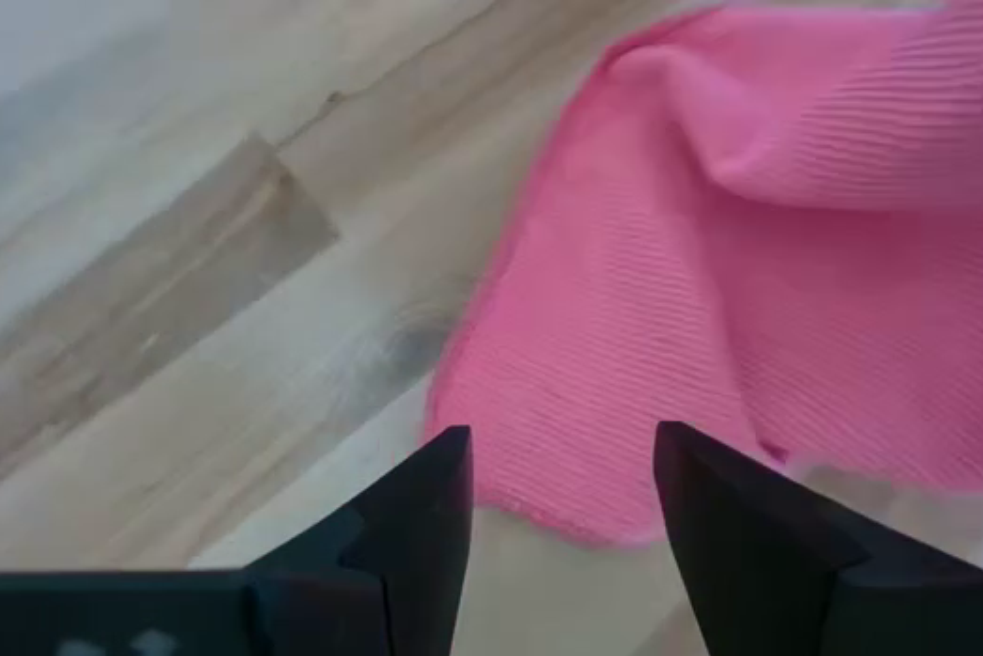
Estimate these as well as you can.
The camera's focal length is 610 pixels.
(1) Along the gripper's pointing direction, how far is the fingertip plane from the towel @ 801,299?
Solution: 4.5 cm
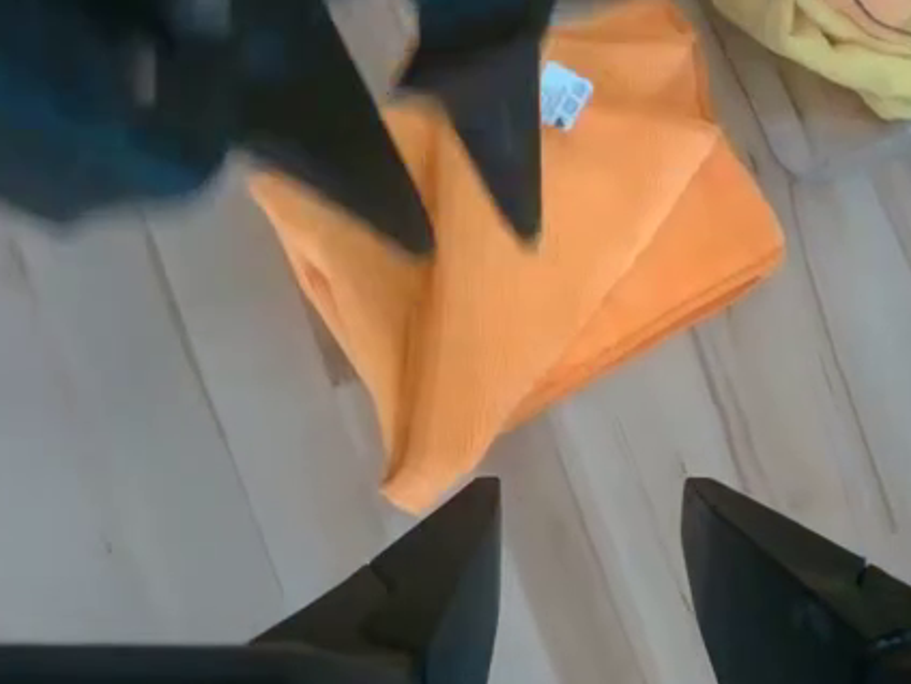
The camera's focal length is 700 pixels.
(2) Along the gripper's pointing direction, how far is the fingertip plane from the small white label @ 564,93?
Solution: 20.1 cm
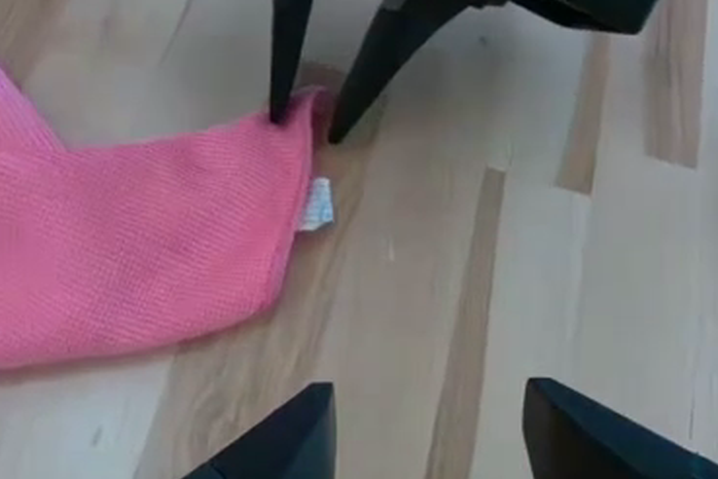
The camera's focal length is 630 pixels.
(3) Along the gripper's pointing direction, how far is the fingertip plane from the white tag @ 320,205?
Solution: 12.7 cm
